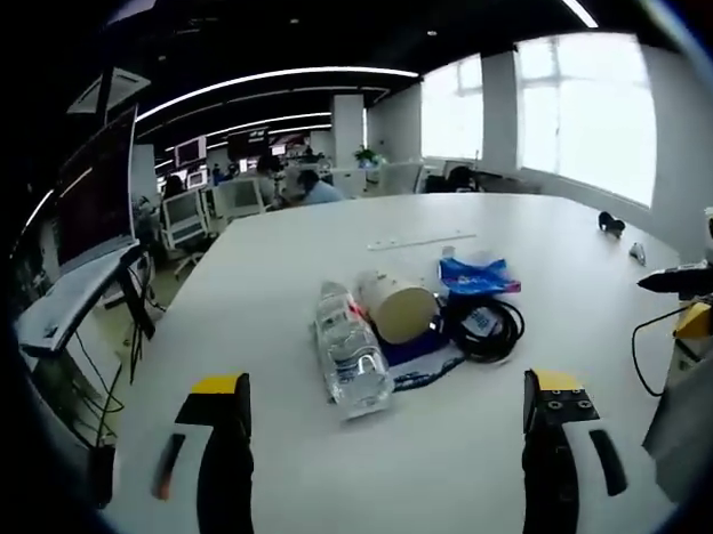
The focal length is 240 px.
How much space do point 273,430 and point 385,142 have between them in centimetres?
627.3

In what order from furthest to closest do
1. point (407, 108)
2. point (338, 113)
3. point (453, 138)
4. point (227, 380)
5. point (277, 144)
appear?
point (277, 144), point (338, 113), point (407, 108), point (453, 138), point (227, 380)

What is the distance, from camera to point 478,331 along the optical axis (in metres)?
0.260

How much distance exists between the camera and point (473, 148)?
2.985 metres

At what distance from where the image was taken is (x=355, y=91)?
4.630m

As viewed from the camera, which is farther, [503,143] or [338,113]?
[338,113]

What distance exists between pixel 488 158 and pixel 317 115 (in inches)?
174.53

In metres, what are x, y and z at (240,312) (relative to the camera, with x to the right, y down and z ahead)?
(-0.188, 0.071, 0.353)

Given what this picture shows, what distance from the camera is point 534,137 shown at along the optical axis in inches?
75.59

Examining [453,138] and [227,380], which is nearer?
[227,380]

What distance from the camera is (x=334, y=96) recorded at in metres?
4.583

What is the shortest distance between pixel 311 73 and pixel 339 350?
202.53 inches

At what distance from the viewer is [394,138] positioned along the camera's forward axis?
5.049 meters

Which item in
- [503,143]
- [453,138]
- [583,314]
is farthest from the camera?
[453,138]

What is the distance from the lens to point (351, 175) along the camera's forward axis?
3.175 m

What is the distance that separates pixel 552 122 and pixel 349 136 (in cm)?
438.2

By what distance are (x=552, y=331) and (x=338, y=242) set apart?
489 millimetres

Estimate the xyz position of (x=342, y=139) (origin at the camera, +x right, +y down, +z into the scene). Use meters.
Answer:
(-0.382, -2.946, 5.061)

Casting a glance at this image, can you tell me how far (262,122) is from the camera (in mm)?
4901

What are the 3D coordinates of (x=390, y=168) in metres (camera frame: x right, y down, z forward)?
(0.262, -0.804, 1.839)

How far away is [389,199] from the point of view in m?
1.041

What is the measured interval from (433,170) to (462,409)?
3.435 meters

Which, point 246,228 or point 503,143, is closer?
point 246,228
